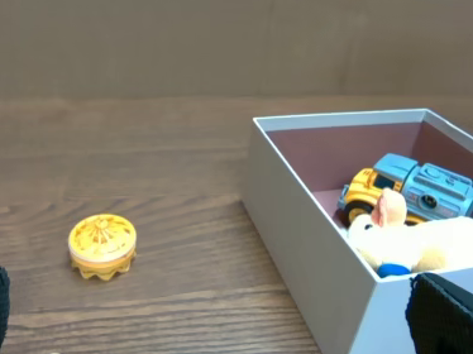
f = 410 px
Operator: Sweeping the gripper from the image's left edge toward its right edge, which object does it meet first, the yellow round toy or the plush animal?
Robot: The yellow round toy
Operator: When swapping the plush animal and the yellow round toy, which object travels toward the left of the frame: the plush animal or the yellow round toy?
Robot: The plush animal
